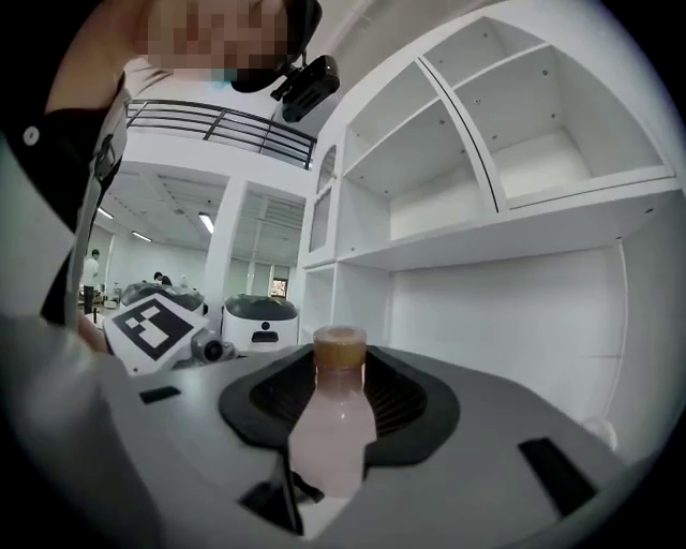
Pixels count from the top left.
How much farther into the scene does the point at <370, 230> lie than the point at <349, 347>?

49.2 centimetres.

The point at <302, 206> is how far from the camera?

227.8 centimetres.

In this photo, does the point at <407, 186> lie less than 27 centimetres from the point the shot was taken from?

No.

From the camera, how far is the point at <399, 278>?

60.4 centimetres.

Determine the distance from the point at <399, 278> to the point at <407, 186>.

36.1 centimetres.

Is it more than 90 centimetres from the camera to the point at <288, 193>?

Yes.

